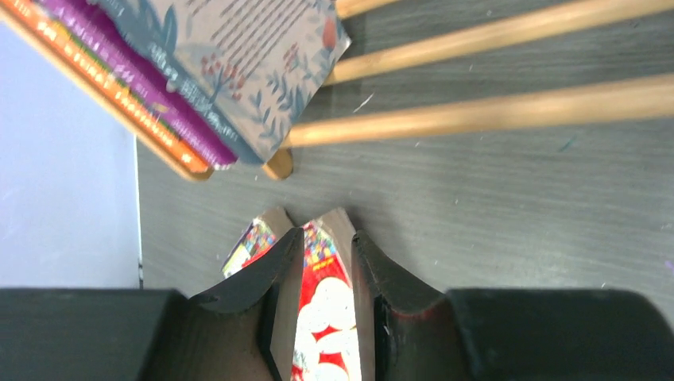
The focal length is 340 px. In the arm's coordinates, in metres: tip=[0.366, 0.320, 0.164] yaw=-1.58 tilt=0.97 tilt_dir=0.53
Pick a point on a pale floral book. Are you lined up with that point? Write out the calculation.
Pale floral book: at (244, 55)
Spot straight below the gripper: (443, 204)
Error right in the picture ≈ -0.071 m
Error up in the picture ≈ 0.093 m
Picture right, in the arm's axes = (cos(yaw), sin(yaw)) = (cos(-1.58), sin(-1.58)) = (-0.009, -1.000)
Picture up, in the arm's axes = (-sin(yaw), cos(yaw)) = (1.000, -0.009)
Move = error right * picture right + error up * picture up = -0.071 * (-0.009, -1.000) + 0.093 * (1.000, -0.009) = (0.094, 0.070) m
Target = tip + move = (0.366, 0.320) + (0.094, 0.070) = (0.460, 0.390) m
Length of the move = sqrt(0.094^2 + 0.070^2) = 0.117 m
Lined up (within 0.02 m)? 0.117 >= 0.02, so no
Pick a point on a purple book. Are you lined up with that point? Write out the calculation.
Purple book: at (83, 17)
Spot straight below the gripper: (443, 204)
Error right in the picture ≈ -0.111 m
Error up in the picture ≈ 0.103 m
Picture right, in the arm's axes = (cos(yaw), sin(yaw)) = (cos(-1.58), sin(-1.58)) = (-0.009, -1.000)
Picture up, in the arm's axes = (-sin(yaw), cos(yaw)) = (1.000, -0.009)
Move = error right * picture right + error up * picture up = -0.111 * (-0.009, -1.000) + 0.103 * (1.000, -0.009) = (0.104, 0.110) m
Target = tip + move = (0.366, 0.320) + (0.104, 0.110) = (0.470, 0.430) m
Length of the move = sqrt(0.104^2 + 0.110^2) = 0.151 m
Lined up (within 0.02 m)? 0.151 >= 0.02, so no
